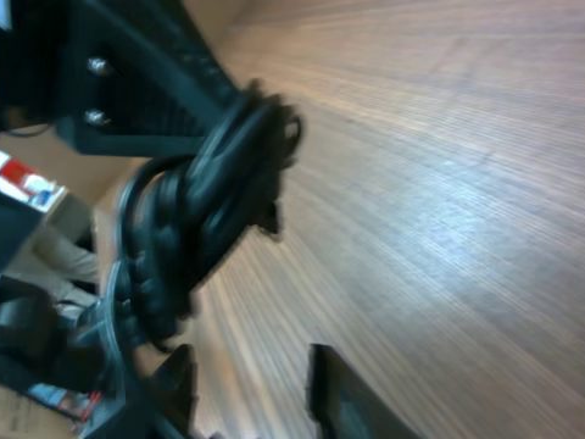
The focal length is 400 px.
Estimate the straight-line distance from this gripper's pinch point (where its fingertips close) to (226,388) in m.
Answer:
0.258

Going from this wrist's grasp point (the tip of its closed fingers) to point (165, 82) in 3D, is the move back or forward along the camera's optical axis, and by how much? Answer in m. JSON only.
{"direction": "forward", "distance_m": 0.042}

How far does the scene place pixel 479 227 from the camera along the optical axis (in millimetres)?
255

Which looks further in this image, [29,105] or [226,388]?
[226,388]

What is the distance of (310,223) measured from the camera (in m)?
0.360

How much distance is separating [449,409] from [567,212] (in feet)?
0.408

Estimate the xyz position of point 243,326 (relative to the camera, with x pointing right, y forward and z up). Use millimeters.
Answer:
(-44, 349, -95)

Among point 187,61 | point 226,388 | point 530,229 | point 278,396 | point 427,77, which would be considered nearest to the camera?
point 187,61

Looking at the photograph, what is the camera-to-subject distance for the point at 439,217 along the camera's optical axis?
27.7 centimetres

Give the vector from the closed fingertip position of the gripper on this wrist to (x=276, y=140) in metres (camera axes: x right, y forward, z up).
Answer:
(0.004, 0.001, 0.053)

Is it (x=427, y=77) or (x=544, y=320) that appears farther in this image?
(x=427, y=77)

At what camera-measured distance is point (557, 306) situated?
20.8 cm

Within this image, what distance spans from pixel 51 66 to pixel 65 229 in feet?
6.332

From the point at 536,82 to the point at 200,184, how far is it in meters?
0.282

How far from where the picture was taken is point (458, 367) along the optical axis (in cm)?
22.2

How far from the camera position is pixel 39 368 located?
35.1 centimetres

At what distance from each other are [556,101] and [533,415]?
19.0cm

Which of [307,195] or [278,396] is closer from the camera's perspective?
[278,396]

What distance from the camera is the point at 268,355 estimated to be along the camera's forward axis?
314 mm

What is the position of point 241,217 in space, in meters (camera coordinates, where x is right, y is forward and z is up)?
(-0.012, 0.093, 0.000)

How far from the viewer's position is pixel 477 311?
0.759 feet

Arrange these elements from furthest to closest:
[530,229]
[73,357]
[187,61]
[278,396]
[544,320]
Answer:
[73,357] → [278,396] → [530,229] → [544,320] → [187,61]

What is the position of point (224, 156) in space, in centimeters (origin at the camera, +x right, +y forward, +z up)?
(-1.5, 8.8, 1.4)

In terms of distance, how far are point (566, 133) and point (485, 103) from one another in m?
0.065

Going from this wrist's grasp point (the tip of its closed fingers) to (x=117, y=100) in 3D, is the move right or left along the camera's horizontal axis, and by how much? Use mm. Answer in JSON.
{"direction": "left", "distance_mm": 61}

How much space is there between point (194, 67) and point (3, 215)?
1.329 meters

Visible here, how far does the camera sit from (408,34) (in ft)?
1.329
